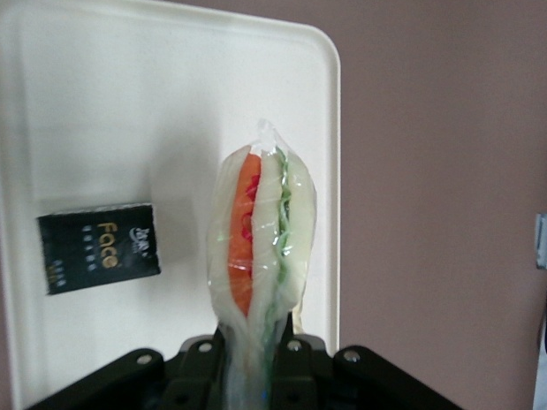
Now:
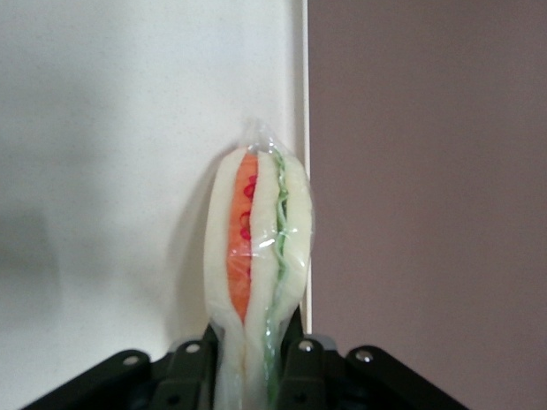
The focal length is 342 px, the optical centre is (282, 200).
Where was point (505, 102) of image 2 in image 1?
[481, 123]
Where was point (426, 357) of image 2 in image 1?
[419, 306]
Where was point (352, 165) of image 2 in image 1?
[367, 170]
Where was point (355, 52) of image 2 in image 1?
[370, 95]
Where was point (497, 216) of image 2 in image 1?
[474, 207]
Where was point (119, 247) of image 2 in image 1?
hidden
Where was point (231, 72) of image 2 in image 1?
[293, 113]
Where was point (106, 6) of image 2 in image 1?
[225, 79]
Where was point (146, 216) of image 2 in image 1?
hidden
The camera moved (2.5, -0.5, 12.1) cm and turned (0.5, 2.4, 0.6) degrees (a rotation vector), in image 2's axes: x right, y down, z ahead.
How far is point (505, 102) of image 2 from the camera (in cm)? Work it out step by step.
Match in image 1: (481, 123)
Lens distortion: small
Corrected for the turn = (481, 123) rotated by (-0.5, -2.4, -0.6) degrees = (461, 126)
Disparity in x = 461 - 505 = -44 px
Pixels from centre = 461 - 282 = 179 px
Depth = (focal length * move right - pixels from centre * move ahead) / disparity = (342 * 2.5 - 179 * 12.1) / (-44) = (855 - 2165.9) / (-44) = -1310.9 / (-44) = 29.8 cm
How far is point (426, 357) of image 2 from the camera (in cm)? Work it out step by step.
Match in image 1: (419, 306)
Lens distortion: small
Corrected for the turn = (419, 306) rotated by (-0.5, -2.4, -0.6) degrees = (404, 306)
Disparity in y = 306 - 357 = -51 px
Pixels from centre = 306 - 200 = 106 px
Depth = (focal length * move down - pixels from centre * move ahead) / disparity = (342 * (-0.5) - 106 * 12.1) / (-51) = (-171 - 1282.6) / (-51) = -1453.6 / (-51) = 28.5 cm
